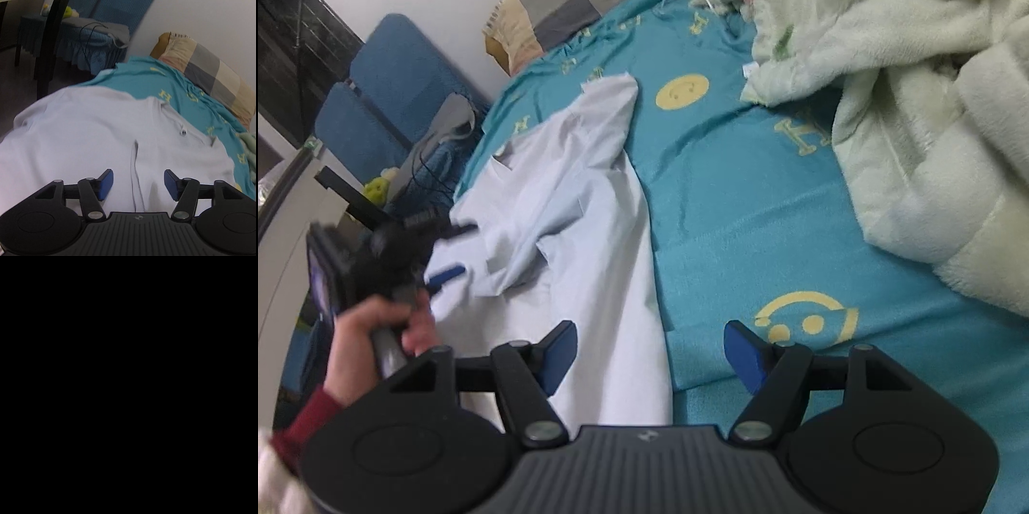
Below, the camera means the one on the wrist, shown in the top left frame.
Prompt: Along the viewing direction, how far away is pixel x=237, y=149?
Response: ~447 millimeters.

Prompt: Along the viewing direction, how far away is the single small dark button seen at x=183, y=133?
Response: ~321 millimeters.

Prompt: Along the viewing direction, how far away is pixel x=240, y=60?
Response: ~735 millimeters.

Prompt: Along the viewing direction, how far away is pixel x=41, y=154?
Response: ~154 millimeters.

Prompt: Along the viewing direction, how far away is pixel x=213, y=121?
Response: ~456 millimeters.

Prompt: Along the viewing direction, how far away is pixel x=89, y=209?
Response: ~64 millimeters.

